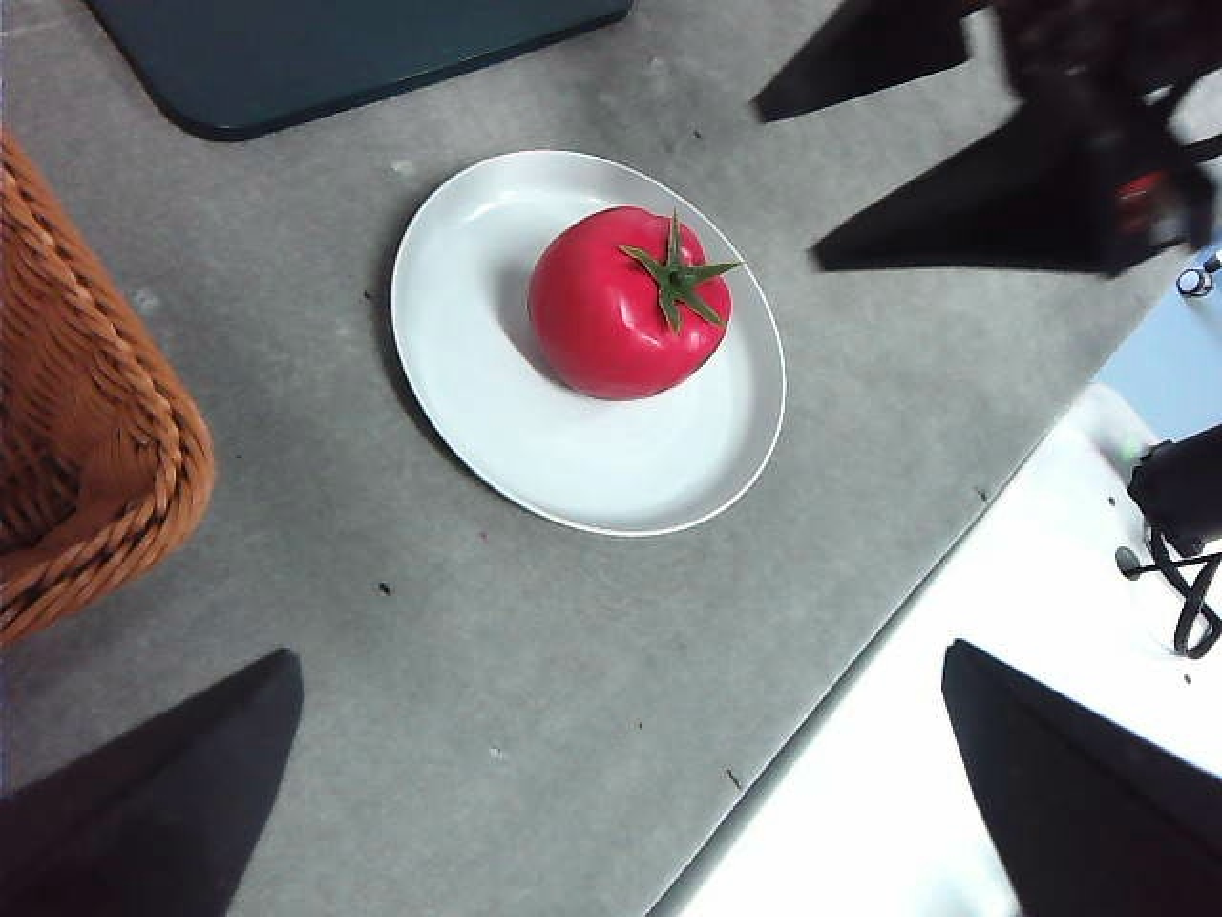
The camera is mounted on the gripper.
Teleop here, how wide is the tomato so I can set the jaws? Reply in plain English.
7.6 cm wide.
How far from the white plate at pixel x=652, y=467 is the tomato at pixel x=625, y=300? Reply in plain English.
Around 8.4 cm, point to point.
